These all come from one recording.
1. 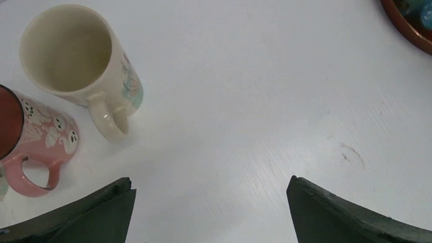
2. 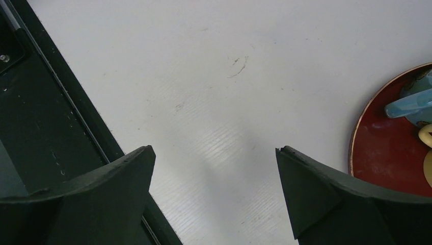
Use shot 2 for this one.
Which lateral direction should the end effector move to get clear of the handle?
left
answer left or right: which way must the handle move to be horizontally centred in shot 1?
right
